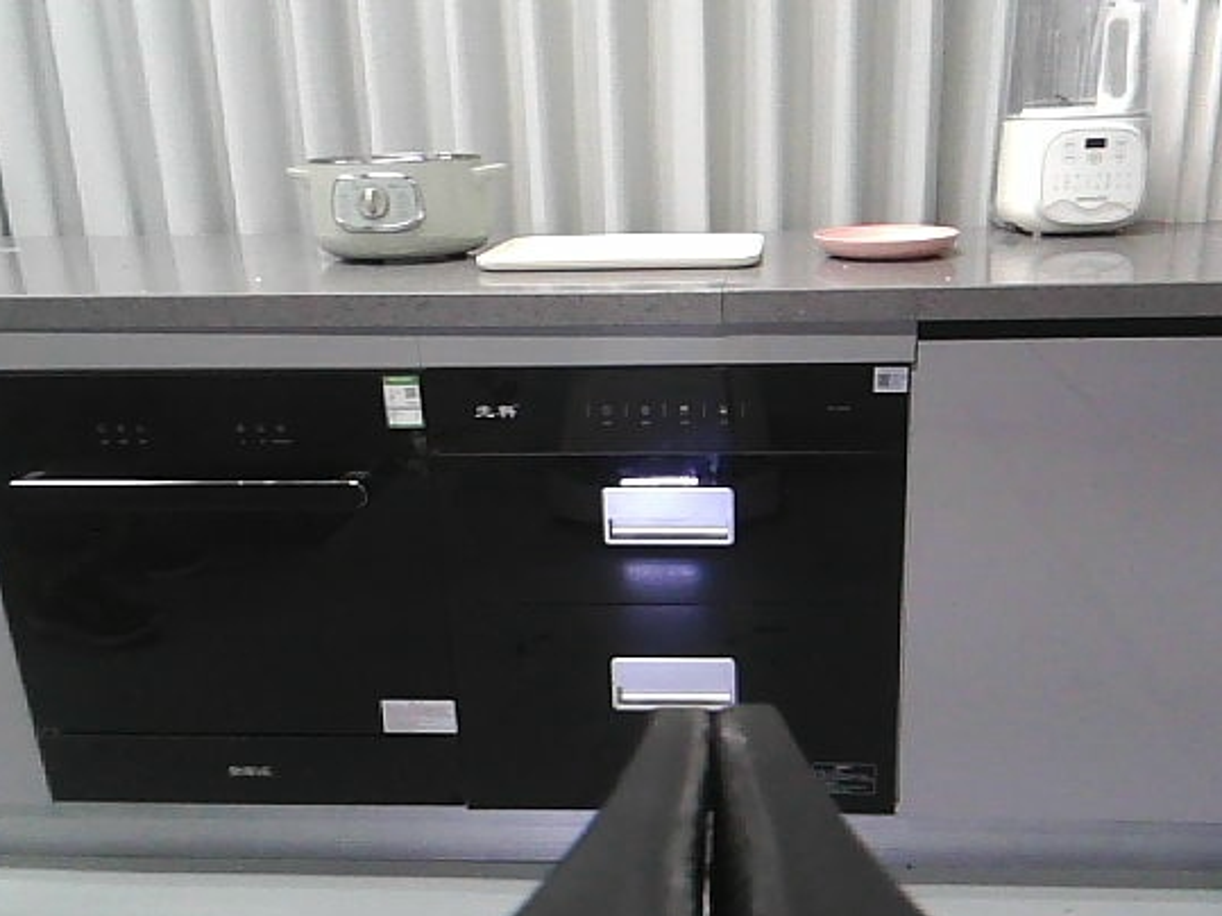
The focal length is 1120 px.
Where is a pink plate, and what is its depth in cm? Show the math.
Position in the image: (876, 239)
Endpoints: (817, 242), (953, 242)
Size in pixels = 953 - 817 = 136 px
Actual size ~ 17.7 cm
Distance = focal length * actual size / size in pixels = 1120 * 17.7 / 136 = 145.8 cm
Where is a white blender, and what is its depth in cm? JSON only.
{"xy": [1075, 123], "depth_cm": 160.3}
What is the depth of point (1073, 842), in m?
1.549
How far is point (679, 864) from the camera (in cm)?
8.5
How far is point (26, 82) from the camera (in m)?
1.914
